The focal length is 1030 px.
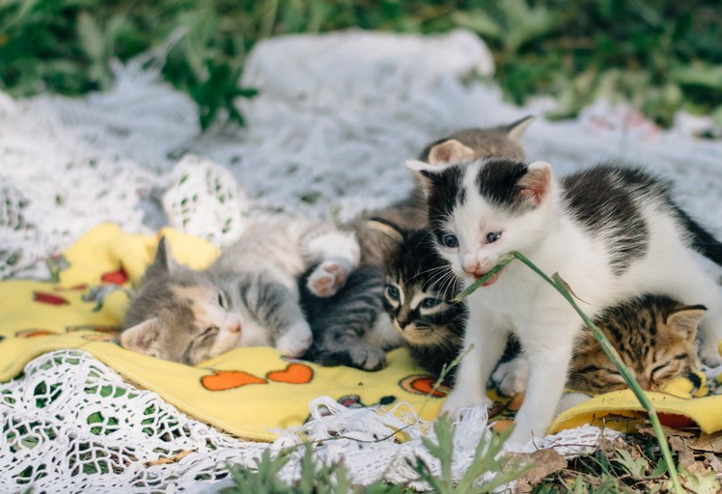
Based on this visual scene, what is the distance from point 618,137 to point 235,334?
186 centimetres

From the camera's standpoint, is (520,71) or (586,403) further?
(520,71)

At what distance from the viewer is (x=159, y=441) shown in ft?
7.94

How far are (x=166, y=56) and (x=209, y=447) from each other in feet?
8.11

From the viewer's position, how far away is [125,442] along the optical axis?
2.39 m

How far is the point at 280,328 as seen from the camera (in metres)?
3.17

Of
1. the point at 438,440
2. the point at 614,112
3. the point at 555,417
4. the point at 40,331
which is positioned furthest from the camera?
the point at 614,112

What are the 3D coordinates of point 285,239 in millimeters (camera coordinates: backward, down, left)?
(-3493, -25, 257)

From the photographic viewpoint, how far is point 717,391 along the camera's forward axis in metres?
2.56

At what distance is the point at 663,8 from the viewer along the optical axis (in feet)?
16.8

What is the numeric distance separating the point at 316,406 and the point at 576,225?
76 cm

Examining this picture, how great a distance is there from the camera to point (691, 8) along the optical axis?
512 centimetres

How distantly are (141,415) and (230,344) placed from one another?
647mm

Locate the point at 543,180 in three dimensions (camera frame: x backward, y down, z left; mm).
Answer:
(-2242, -145, -400)

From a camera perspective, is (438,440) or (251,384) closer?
(438,440)

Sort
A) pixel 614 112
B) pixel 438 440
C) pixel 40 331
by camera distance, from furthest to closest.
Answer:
pixel 614 112 > pixel 40 331 > pixel 438 440

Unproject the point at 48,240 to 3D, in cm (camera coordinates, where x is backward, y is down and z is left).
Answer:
(-358, -2, 108)

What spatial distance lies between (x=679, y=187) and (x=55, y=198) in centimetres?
224

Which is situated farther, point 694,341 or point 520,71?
point 520,71

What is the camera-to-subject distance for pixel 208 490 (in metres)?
2.05

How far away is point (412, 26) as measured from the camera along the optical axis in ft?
16.1

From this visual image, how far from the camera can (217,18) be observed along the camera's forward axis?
16.7 ft

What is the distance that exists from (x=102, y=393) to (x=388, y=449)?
73 centimetres
